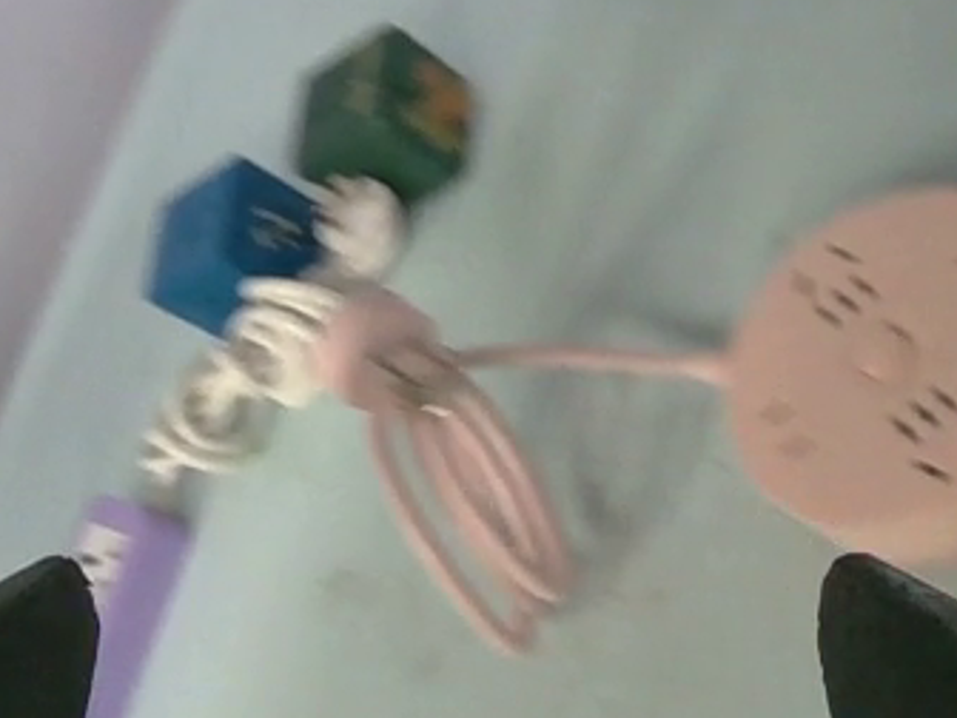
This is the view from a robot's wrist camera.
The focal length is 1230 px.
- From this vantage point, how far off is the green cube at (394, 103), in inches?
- 19.9 inches.
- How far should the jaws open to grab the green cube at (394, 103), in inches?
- 2.9 inches.
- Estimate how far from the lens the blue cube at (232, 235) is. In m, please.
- 0.547 metres.
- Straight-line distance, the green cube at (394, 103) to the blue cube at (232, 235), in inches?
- 3.8 inches.
